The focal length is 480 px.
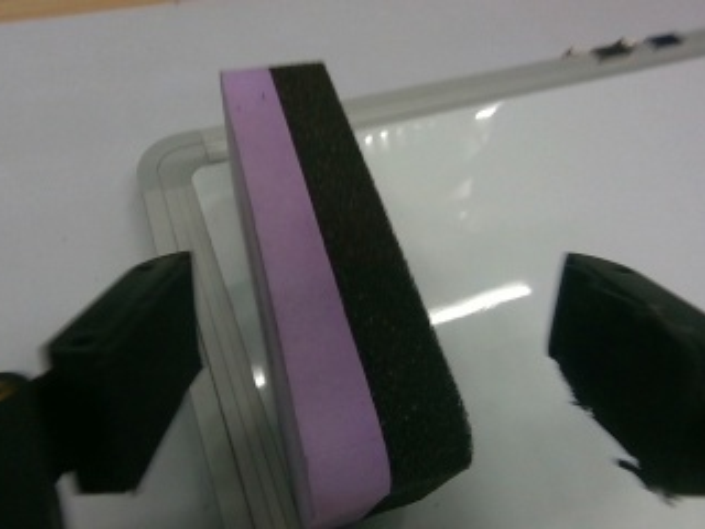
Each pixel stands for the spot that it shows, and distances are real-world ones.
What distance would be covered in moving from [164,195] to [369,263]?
0.322 feet

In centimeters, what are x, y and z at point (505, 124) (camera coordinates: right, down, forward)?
(6.3, -5.8, 19.9)

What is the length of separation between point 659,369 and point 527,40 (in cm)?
22.6

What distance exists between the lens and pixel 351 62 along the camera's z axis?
0.228 m

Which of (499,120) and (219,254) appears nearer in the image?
(219,254)

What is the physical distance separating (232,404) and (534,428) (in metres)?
0.082

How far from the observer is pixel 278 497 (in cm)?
11.5

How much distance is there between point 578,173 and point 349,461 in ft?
0.518

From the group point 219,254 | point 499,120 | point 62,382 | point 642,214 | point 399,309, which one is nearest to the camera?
point 62,382

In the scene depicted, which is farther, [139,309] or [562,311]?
[562,311]

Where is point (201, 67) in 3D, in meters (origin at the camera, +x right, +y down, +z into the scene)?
(-0.070, -0.091, 0.217)

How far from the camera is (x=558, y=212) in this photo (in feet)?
0.576

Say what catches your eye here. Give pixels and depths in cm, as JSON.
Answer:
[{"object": "whiteboard", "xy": [569, 199], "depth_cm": 18.0}, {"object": "eraser", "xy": [338, 298], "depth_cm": 8.8}]

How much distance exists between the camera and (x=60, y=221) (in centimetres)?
16.2

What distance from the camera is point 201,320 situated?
0.137m

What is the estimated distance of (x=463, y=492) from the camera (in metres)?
0.121

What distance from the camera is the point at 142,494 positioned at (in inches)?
4.66

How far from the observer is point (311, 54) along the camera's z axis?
22.9cm
